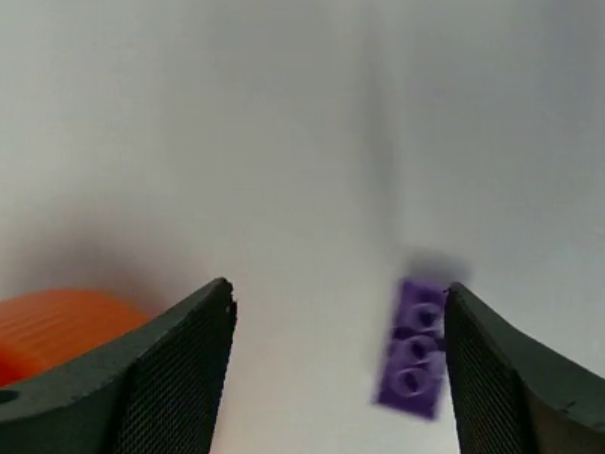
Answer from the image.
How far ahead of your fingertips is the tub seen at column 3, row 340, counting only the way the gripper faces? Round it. 3 cm
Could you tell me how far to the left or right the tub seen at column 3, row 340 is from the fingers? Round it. 14 cm left
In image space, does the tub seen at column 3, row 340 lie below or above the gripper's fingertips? below
